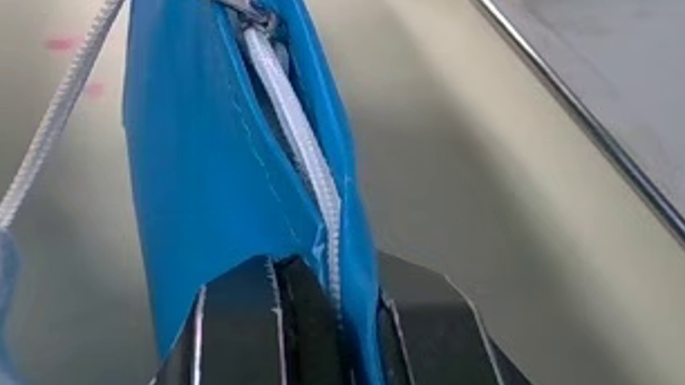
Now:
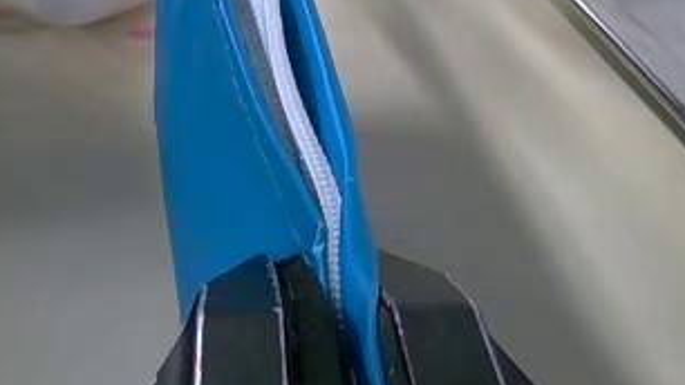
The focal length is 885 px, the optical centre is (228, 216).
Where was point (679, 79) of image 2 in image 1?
[581, 74]
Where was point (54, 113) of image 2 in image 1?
out of view
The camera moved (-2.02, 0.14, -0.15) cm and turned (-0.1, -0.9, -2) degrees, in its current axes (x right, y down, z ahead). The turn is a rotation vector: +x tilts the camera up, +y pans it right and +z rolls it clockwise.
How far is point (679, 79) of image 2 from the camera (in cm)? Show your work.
Match in image 1: (581, 74)
Lens distortion: small
Without the rotation = (581, 74) rotated by (0.1, 0.9, 2) degrees = (602, 84)
Shift in x = 602 − 679 = -77 px
Pixels from centre = 602 − 228 = 374 px
Depth = (focal length × move right − pixels from centre × move ahead) ÷ shift = (885 × (-2.02) − 374 × (-0.15)) ÷ (-77) = (-1787.7 − (-56.1)) ÷ (-77) = -1731.6 ÷ (-77) = 22.5 cm
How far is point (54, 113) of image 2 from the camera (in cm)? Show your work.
Match in image 1: out of view, so can't triangulate
Depth ≈ 24.7 cm
